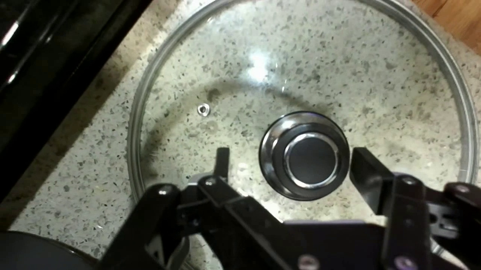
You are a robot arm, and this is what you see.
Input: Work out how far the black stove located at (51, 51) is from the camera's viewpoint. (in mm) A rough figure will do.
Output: 179 mm
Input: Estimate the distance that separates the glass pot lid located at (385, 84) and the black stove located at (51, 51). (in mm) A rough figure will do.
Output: 240 mm
